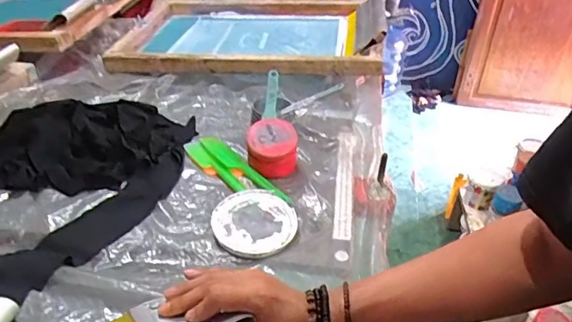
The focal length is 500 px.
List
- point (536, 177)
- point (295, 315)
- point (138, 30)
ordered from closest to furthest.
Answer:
1. point (536, 177)
2. point (295, 315)
3. point (138, 30)

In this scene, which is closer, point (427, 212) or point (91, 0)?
point (91, 0)

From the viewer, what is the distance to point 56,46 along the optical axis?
1.242m

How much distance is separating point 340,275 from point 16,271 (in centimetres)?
45.6

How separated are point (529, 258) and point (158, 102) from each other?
35.16 inches

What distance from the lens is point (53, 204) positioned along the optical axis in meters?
0.844

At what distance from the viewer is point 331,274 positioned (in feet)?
2.392

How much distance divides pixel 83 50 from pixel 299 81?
56.3 centimetres

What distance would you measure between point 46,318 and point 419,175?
2149 mm

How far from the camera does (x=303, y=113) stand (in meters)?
1.094

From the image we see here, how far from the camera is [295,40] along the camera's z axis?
1.399 meters

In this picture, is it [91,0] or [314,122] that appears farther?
[91,0]

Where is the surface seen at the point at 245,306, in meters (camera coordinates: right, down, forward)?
(-0.038, 0.138, 0.474)

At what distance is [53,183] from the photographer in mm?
881

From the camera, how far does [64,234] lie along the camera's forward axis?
788mm

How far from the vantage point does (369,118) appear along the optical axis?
1.069 meters

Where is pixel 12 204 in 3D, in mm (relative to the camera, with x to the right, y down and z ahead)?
(-453, 72, 850)

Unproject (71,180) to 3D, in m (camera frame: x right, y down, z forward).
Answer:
(-0.370, 0.033, 0.885)

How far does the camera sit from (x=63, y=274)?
0.703 m

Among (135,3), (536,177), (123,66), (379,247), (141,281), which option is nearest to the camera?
(536,177)

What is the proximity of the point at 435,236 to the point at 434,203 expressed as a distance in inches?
11.07

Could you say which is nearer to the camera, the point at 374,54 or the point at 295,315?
the point at 295,315

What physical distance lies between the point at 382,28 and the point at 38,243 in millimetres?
833
